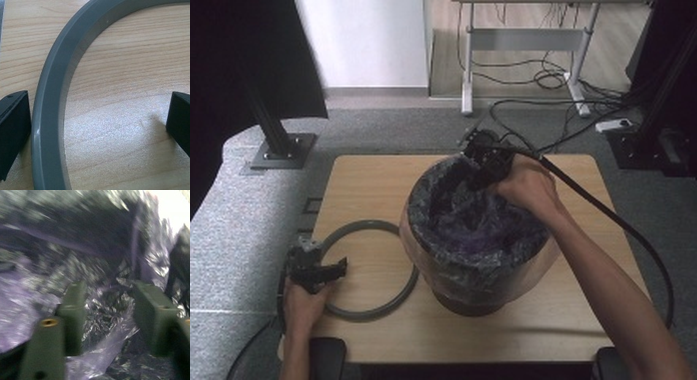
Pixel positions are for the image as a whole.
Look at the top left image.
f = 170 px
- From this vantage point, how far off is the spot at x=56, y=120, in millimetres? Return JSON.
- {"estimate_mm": 81}
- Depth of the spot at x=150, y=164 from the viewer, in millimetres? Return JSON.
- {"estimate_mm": 96}
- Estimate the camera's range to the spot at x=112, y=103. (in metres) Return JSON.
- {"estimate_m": 0.111}
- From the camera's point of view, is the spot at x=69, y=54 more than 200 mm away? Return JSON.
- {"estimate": false}
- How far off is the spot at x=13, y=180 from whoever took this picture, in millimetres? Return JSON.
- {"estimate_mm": 86}
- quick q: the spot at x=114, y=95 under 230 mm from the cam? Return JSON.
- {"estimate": true}
